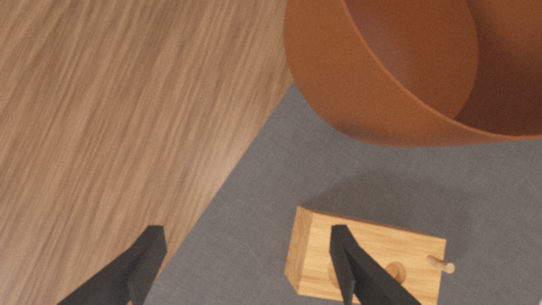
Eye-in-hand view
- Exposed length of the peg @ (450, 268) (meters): 0.020
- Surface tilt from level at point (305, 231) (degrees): 90
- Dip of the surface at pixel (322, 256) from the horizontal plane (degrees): 0
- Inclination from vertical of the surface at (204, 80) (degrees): 90
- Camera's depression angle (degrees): 79
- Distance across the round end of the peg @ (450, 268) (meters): 0.007
